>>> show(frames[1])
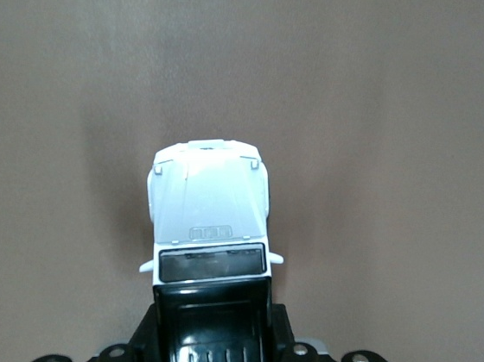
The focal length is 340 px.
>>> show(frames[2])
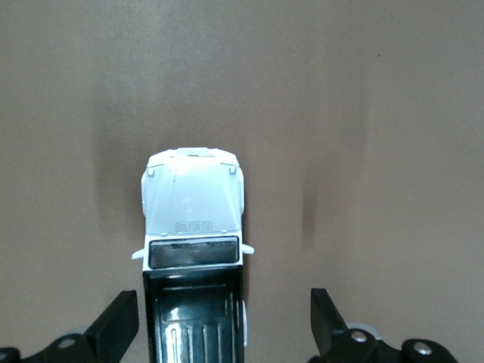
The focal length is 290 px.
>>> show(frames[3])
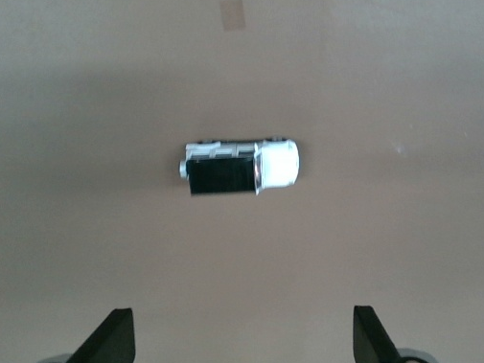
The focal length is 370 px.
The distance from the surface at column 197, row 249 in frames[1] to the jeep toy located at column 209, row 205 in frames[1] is 1.8 cm.
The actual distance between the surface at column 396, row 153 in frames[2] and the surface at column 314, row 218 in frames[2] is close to 6.8 cm.
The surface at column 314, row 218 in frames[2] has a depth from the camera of 18.5 cm.
